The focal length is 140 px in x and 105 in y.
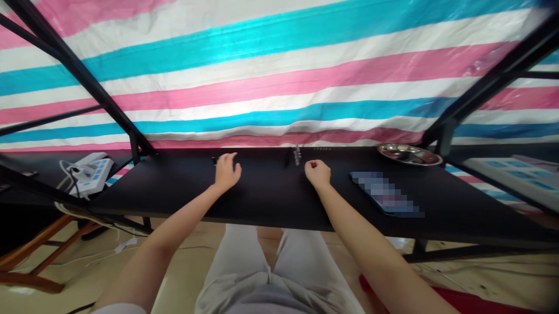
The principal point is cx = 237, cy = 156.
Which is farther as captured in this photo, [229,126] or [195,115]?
[229,126]

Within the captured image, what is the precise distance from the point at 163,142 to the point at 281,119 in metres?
0.56

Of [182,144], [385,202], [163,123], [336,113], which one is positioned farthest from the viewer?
[182,144]

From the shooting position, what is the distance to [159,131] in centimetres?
61.1

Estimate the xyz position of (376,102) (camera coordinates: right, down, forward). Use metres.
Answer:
(0.405, -0.211, 0.404)

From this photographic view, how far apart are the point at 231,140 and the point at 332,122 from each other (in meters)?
0.39

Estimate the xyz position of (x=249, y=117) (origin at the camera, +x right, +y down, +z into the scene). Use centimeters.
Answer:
(4.3, -19.1, 50.0)

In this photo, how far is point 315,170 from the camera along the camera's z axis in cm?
39.3

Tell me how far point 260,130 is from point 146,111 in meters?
0.45

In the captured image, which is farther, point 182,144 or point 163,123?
point 182,144

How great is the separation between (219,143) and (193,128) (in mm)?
133

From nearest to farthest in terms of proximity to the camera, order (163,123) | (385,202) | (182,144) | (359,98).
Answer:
(385,202)
(359,98)
(163,123)
(182,144)

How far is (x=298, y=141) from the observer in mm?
566

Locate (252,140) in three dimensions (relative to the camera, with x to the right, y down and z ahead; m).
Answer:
(0.064, -0.098, 0.597)

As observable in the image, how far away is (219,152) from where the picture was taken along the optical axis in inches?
29.61

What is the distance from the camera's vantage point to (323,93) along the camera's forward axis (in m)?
0.42

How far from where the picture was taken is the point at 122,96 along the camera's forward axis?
19.29 inches

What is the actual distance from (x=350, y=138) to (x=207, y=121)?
0.55m

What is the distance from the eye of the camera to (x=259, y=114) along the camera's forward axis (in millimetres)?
489

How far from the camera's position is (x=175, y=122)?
1.785 feet

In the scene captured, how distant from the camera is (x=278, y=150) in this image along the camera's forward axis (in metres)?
0.59

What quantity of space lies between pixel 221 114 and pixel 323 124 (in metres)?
0.36
